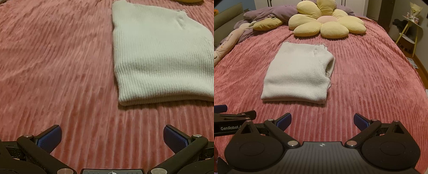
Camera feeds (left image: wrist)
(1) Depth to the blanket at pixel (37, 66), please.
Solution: Maybe 326 mm.
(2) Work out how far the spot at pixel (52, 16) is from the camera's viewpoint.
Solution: The depth is 434 mm.
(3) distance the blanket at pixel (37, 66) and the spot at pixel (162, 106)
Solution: I'd say 268 mm.
